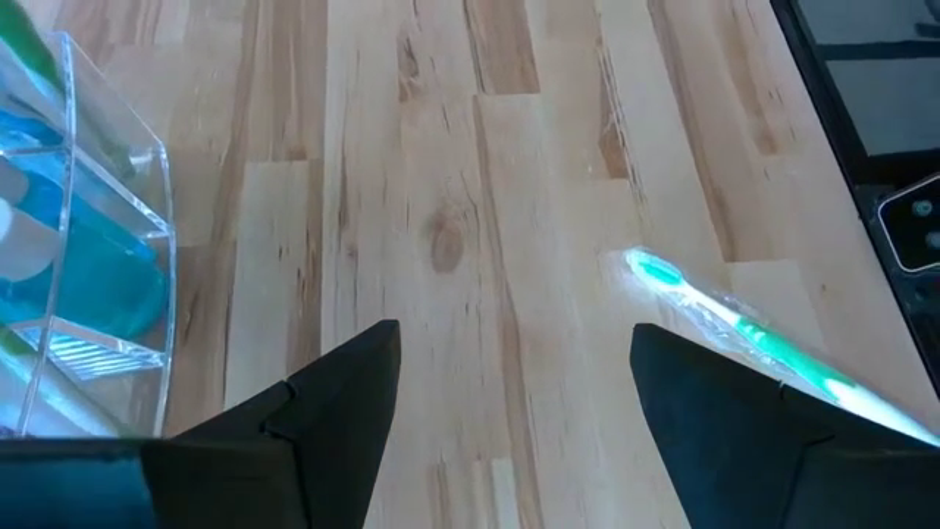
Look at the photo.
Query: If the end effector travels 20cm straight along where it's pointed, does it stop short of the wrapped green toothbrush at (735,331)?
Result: no
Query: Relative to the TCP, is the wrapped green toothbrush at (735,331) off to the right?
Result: yes
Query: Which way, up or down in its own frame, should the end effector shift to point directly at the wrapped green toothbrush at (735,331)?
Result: down
